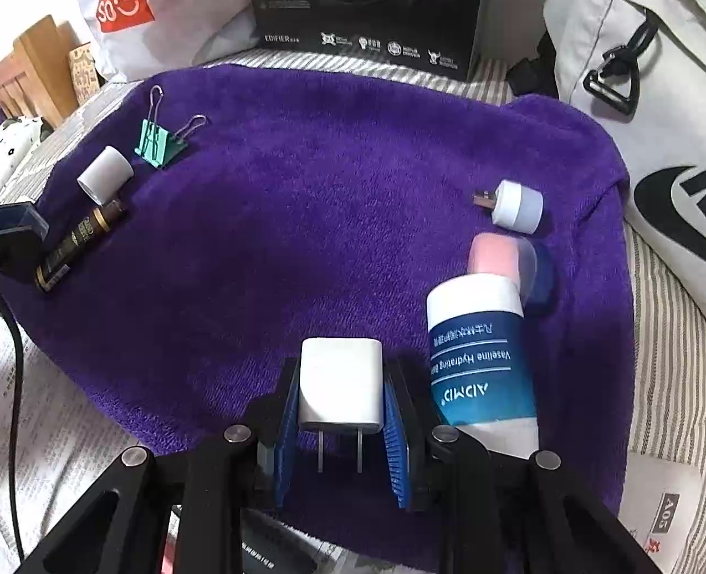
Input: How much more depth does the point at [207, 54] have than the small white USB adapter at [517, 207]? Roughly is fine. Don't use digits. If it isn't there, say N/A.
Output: Thirteen centimetres
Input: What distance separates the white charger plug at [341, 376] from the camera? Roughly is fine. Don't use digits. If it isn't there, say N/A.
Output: Ten centimetres
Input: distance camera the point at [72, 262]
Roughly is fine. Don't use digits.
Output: Fifteen centimetres
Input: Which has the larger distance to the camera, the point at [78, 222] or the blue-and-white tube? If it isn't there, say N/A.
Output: The point at [78, 222]
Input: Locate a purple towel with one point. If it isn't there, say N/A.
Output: [307, 215]
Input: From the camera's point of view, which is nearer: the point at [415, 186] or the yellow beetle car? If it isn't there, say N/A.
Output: N/A
